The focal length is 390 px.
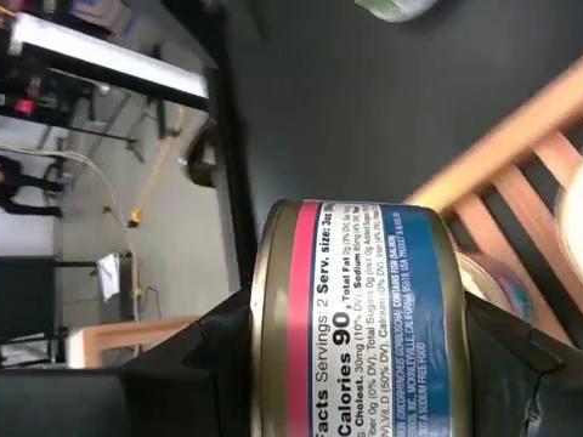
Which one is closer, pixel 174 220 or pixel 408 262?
pixel 408 262

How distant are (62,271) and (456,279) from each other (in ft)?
12.90

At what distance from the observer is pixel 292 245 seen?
3.41 inches

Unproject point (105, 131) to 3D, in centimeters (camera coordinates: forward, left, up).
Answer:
(379.6, 173.3, 81.1)

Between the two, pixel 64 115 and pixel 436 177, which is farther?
pixel 64 115

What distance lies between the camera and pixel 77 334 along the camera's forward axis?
247 mm

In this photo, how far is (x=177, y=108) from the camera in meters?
2.66

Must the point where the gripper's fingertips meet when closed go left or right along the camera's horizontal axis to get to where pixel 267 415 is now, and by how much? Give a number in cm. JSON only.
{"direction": "left", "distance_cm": 2.2}

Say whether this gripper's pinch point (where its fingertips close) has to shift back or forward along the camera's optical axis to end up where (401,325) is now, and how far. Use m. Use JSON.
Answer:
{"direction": "back", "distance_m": 0.034}

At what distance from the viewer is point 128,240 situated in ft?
10.45

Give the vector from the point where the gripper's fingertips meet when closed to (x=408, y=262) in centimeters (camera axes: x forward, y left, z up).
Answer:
(-2.6, -0.7, 1.1)

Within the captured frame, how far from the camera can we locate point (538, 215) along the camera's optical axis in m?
0.20

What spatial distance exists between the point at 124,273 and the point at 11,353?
86.5cm

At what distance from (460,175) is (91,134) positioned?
4438 millimetres

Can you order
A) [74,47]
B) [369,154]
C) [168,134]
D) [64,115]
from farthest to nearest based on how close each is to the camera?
[64,115] → [168,134] → [74,47] → [369,154]

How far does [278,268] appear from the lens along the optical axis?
0.273 ft

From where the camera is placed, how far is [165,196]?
2713mm

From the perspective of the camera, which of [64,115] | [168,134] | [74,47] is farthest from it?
[64,115]

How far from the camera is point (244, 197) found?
1.363 ft

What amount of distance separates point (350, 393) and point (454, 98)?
221mm

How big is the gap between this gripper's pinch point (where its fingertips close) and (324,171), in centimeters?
22.6

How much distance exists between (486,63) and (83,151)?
4.63 meters

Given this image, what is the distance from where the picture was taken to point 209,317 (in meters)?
0.08

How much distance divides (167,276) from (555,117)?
2634mm

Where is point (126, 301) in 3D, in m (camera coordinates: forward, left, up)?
(2.955, 1.198, -0.610)

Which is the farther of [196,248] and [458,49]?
[196,248]

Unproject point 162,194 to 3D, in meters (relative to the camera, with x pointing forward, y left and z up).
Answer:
(2.749, 0.876, 0.161)
